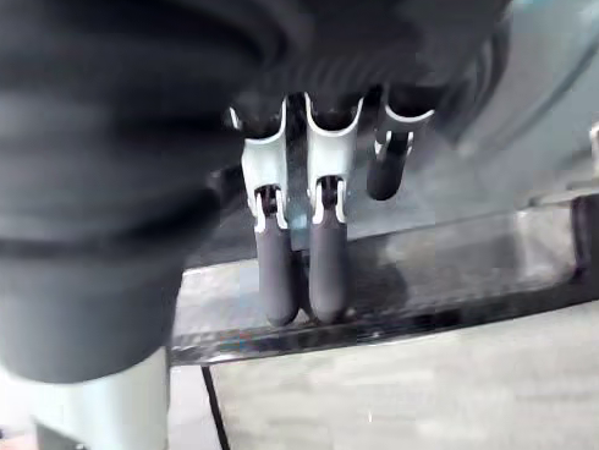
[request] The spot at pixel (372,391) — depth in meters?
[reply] 0.97
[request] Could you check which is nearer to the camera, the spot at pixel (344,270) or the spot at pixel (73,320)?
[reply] spot at pixel (73,320)
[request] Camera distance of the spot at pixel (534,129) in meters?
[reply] 0.19
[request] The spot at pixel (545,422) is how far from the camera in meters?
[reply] 0.64
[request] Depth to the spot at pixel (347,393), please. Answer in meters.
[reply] 1.05
